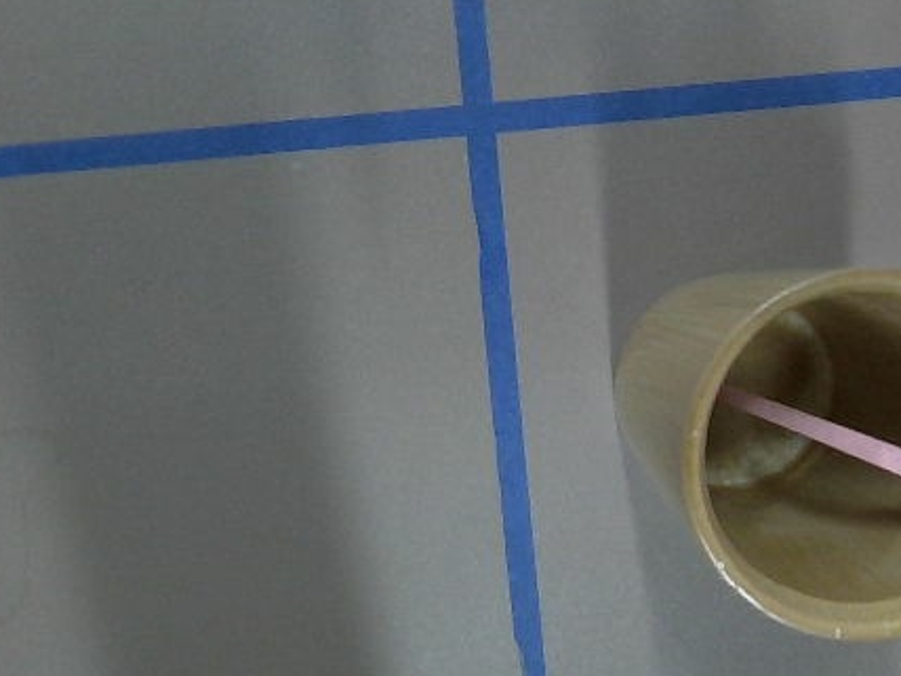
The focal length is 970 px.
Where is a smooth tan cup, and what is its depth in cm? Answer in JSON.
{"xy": [843, 548], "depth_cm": 25.4}
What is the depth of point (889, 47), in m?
0.32
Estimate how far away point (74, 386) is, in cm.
32.5
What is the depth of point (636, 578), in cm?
34.1
